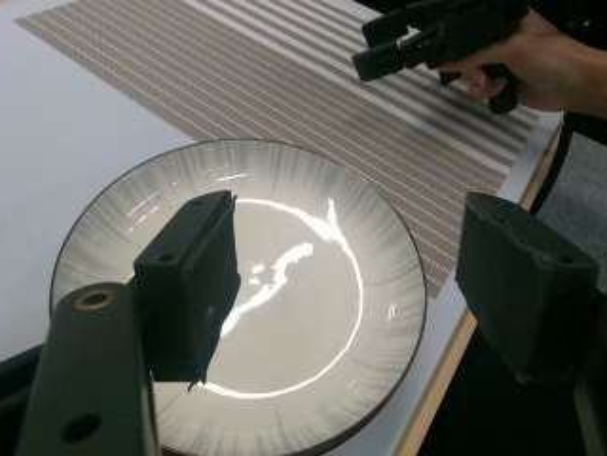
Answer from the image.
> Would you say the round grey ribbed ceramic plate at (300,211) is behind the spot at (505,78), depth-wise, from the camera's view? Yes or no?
no
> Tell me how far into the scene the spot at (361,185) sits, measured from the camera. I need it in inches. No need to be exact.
Around 10in.
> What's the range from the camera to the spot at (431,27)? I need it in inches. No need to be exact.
12in.
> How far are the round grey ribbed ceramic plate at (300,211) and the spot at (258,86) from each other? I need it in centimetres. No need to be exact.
Approximately 17cm.
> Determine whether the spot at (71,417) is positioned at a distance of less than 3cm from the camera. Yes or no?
no
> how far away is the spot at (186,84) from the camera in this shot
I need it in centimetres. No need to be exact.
It's roughly 37cm from the lens.
